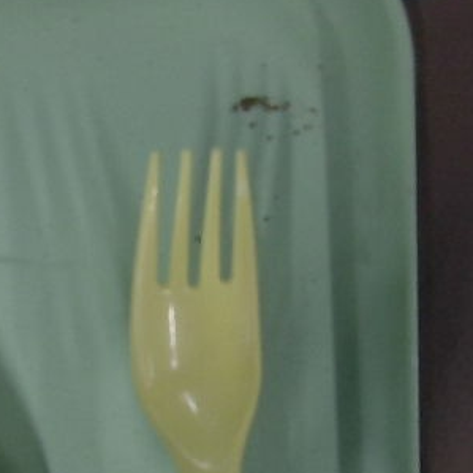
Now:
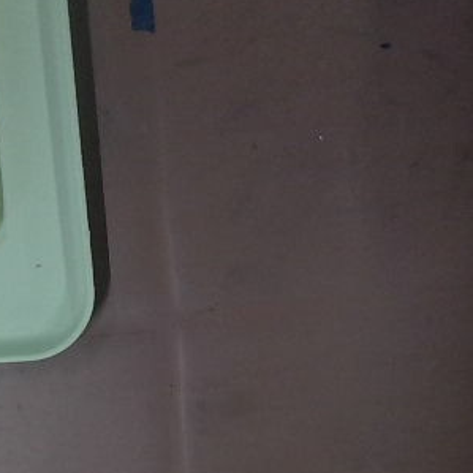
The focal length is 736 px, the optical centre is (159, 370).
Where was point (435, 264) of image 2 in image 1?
out of view
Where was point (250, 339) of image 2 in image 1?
out of view
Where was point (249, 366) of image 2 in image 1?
out of view
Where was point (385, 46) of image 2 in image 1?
out of view
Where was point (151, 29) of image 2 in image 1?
out of view
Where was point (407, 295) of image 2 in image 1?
out of view
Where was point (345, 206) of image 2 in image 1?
out of view
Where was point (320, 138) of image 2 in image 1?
out of view
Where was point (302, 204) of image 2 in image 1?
out of view
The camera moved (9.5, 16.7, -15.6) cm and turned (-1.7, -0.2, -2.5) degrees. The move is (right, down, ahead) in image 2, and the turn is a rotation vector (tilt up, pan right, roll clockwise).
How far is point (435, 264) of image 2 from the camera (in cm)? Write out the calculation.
Same point in image 1: out of view, so can't triangulate
Depth by eye ≈ 36.2 cm
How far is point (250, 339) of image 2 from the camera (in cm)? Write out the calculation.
Same point in image 1: out of view, so can't triangulate
Depth by eye ≈ 37.2 cm
